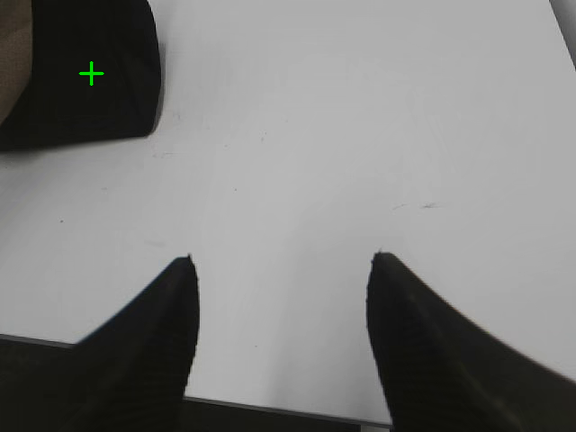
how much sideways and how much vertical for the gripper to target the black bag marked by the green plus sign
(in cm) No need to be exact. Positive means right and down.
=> -16, -1
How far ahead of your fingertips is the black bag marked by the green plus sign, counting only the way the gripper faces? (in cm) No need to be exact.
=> 30
